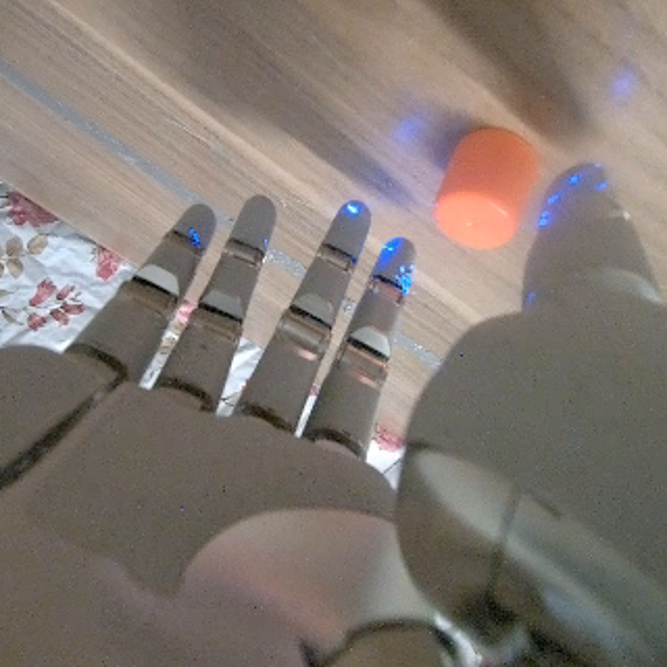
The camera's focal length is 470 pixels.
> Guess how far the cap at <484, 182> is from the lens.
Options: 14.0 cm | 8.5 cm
14.0 cm
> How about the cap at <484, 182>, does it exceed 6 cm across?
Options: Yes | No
No
